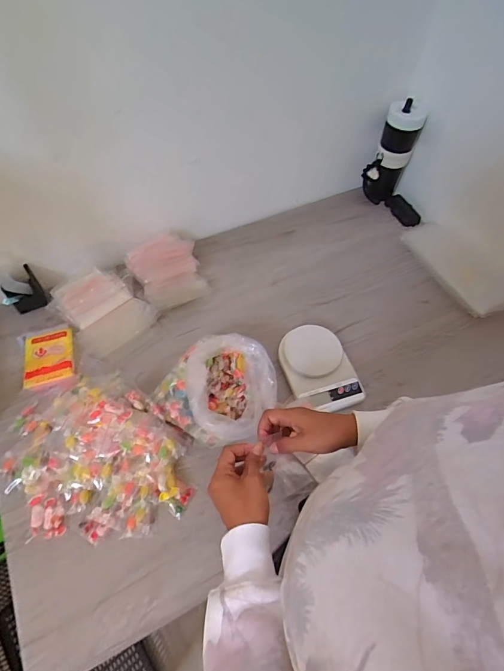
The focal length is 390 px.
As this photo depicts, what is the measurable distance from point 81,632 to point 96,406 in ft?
1.04

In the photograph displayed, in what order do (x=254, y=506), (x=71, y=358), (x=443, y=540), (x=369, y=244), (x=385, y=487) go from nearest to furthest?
1. (x=443, y=540)
2. (x=385, y=487)
3. (x=254, y=506)
4. (x=71, y=358)
5. (x=369, y=244)

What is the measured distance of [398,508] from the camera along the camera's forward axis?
0.24 m

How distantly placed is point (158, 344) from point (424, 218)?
29.79 inches

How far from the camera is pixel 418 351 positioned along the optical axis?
2.655 feet

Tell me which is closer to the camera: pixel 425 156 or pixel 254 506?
pixel 254 506

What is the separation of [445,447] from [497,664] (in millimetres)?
122

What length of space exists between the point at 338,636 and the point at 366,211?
102.5cm

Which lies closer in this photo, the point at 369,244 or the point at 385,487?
the point at 385,487

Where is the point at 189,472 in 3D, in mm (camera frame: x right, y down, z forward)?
(-106, 232, 662)

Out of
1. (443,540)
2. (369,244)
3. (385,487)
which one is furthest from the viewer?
(369,244)

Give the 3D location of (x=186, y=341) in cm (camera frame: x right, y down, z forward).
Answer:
(-13.5, 1.3, 80.2)

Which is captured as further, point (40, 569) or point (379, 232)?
point (379, 232)

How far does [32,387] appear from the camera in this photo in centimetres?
70.6

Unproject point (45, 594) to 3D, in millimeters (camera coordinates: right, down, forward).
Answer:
(-299, 375, 562)

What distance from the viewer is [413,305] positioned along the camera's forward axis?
2.930ft

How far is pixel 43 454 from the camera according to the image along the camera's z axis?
2.062ft

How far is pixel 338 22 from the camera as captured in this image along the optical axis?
0.56m

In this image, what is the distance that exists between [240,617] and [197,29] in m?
0.63

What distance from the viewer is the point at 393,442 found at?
30.0 centimetres

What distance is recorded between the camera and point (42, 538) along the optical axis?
589 millimetres

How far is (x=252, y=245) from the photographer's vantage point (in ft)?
3.18

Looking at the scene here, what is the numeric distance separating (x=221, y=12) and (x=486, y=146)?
77.1cm
